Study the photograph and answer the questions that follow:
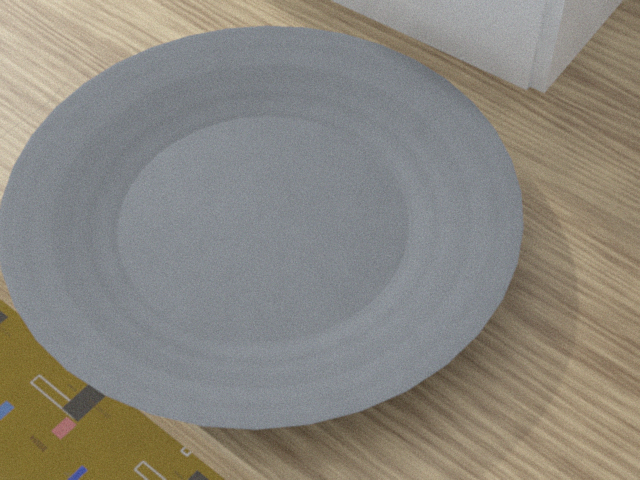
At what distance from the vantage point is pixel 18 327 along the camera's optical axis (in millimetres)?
1260

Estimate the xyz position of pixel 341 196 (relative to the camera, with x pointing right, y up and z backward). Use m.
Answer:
(0.011, 0.021, -0.507)

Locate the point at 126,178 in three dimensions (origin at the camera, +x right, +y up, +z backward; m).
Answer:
(-0.096, 0.031, -0.513)

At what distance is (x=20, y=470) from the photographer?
3.748ft

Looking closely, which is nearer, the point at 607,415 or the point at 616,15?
the point at 607,415

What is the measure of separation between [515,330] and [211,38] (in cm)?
22.7

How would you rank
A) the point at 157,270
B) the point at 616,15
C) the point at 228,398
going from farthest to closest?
the point at 616,15 > the point at 157,270 > the point at 228,398

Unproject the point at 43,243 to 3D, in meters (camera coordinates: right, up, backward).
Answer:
(-0.127, -0.002, -0.475)

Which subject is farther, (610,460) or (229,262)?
(229,262)

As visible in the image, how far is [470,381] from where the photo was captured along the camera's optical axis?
447 mm

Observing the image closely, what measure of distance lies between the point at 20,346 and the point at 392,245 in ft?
2.824

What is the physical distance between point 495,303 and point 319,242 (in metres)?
0.091

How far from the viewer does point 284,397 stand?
0.423 meters

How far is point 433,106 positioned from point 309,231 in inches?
3.77

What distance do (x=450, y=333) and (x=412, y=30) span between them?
0.697 ft

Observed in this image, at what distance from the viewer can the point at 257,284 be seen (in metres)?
0.474

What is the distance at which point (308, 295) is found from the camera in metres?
0.470

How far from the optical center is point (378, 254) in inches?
19.07

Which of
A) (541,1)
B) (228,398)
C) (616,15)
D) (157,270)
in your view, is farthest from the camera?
(616,15)

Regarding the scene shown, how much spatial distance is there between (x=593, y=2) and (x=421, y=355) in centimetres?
23.7

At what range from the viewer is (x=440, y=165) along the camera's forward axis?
1.672ft

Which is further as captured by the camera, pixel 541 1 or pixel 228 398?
pixel 541 1

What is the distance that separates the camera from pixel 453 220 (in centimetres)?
48.8
